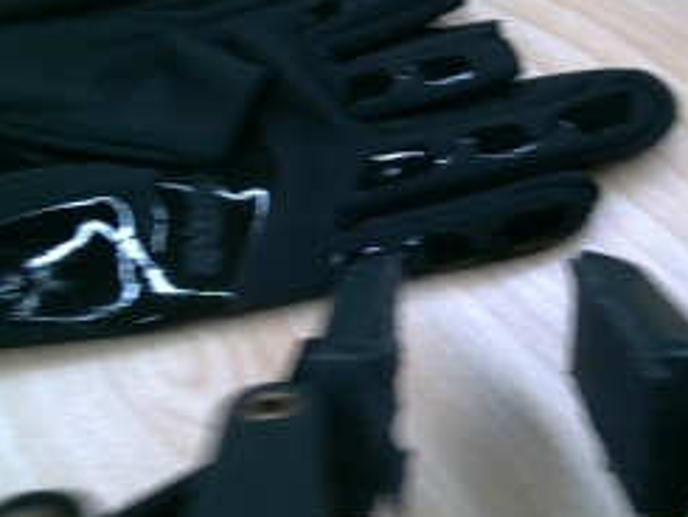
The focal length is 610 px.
Who's farther from the camera here, the surface at <23, 108> or the surface at <529, 380>?
=> the surface at <23, 108>
What's the camera-distance offset of the surface at <105, 119> beyond the surface at <543, 262>?
=> about 2.5cm
Using depth, how far is the surface at <105, 119> from the surface at <71, 49>?
=> about 3.2cm
how far apart the surface at <358, 380> and the surface at <543, 262>
=> about 7.7cm
Estimate the distance between the camera and the surface at <358, 380>.
=> about 7.1cm
Estimate depth: the surface at <287, 212>.
=> about 14.1cm
What's the z-distance of the surface at <71, 49> from the camera?
=> about 17.6cm
How far do you reckon the surface at <23, 108> is from the surface at <529, 380>?
=> about 13.8cm
